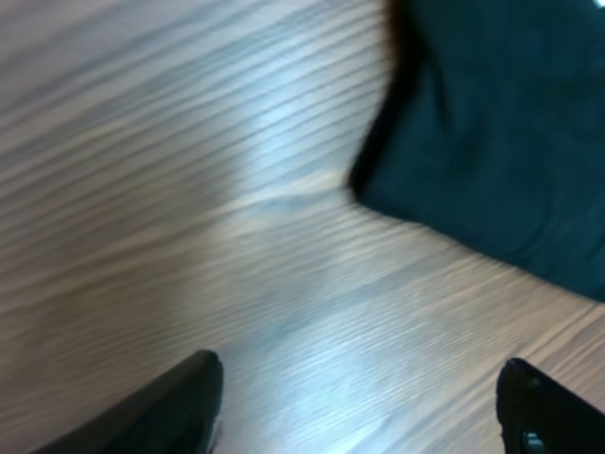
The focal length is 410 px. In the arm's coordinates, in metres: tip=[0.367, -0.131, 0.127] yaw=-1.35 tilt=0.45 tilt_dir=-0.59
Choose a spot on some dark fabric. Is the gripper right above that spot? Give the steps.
Dark fabric: at (533, 151)
Spot straight below the gripper: (278, 253)
Gap right in the image: about 0.164 m
Gap up in the image: about 0.059 m
Image right, in the arm's axes = (cos(yaw), sin(yaw)) = (cos(-1.35), sin(-1.35)) = (0.219, -0.976)
Image up, in the arm's axes = (-sin(yaw), cos(yaw)) = (0.976, 0.219)
Move = gap right * image right + gap up * image up = 0.164 * (0.219, -0.976) + 0.059 * (0.976, 0.219) = (0.093, -0.147) m
Goal = tip + move = (0.367, -0.131) + (0.093, -0.147) = (0.460, -0.278) m
Length of the move = sqrt(0.093^2 + (-0.147)^2) = 0.174 m
Lined up (within 0.02 m)? 0.174 >= 0.02, so no
